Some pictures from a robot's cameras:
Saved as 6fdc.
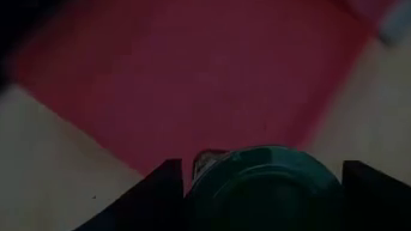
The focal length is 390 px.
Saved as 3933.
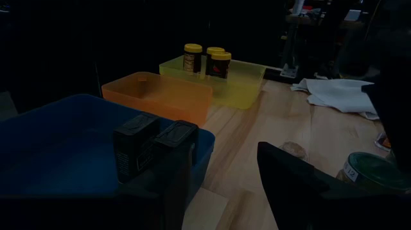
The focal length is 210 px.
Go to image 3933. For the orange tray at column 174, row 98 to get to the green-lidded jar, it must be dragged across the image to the right.
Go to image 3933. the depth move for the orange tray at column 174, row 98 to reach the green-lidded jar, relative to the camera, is closer
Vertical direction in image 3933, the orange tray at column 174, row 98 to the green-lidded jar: down.
